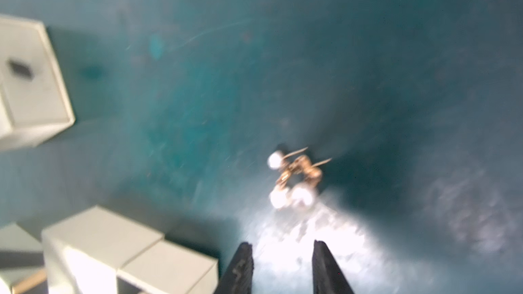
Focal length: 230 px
Query: Work out how far left or right the box at x=2, y=67 is from the claw.
Result: Looks like 19 cm to the left.
Query: tcp to the box at x=2, y=67 along the approach axis, how far
Result: The box at x=2, y=67 is 10 cm ahead.
Query: Homework: in the wrist camera image, how far above or below the gripper axis is the box at x=2, y=67?
Result: You need 5 cm up.
